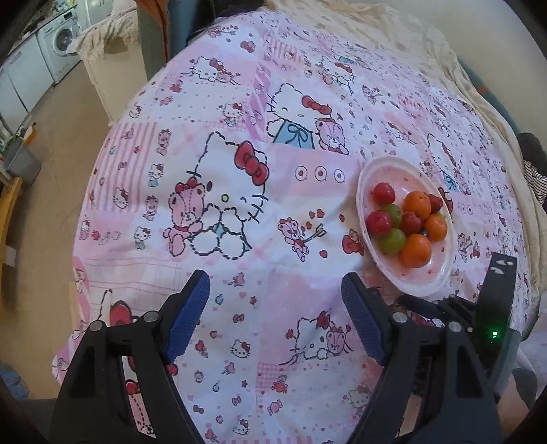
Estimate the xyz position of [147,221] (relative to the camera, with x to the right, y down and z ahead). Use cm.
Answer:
(-11.9, 0.2, 17.2)

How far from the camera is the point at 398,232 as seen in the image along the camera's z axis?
0.708 ft

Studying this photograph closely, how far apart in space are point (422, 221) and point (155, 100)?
0.376m

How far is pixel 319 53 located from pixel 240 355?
0.560 metres

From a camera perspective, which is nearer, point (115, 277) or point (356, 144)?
point (115, 277)

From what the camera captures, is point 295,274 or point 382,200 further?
point 382,200

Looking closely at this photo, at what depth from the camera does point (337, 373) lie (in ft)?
0.519

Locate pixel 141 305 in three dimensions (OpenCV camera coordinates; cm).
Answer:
(-10.7, 6.9, 13.3)

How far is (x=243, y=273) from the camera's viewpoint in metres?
0.164

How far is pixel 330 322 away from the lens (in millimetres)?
181

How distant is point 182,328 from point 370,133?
0.336 meters

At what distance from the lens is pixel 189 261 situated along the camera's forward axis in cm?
15.6

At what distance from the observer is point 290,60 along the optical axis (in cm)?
30.5

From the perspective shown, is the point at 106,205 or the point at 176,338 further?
the point at 106,205

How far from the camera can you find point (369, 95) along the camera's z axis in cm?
34.4

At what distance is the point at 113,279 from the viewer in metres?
0.144

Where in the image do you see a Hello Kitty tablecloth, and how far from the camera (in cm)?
[239, 191], 20.6 cm

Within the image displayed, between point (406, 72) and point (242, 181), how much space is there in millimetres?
736
